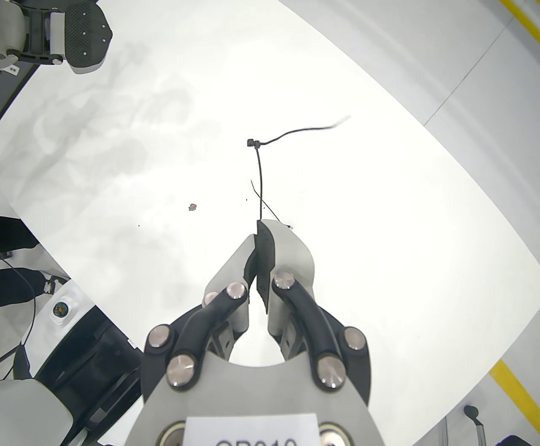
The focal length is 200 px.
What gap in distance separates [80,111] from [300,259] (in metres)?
0.460

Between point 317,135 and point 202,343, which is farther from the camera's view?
point 317,135

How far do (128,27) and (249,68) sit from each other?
231 mm

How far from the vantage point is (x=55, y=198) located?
1.102ft

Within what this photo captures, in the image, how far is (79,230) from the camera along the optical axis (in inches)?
13.23

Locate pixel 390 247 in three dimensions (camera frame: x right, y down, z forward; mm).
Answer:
(203, 41, 319)

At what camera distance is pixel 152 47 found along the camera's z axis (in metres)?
0.332

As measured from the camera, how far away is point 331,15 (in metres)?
0.847

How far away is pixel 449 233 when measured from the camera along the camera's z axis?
314 mm

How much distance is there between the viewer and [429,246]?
0.316 metres

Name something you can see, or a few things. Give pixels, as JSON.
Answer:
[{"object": "thin black plastic zip tie", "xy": [261, 197]}]

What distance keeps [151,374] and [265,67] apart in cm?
40.4

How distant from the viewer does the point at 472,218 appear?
0.311 metres

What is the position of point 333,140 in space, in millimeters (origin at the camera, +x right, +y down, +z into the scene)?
(115, -130, 325)

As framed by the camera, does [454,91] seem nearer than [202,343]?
No

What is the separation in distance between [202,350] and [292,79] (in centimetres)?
38.5

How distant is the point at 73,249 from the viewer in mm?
335
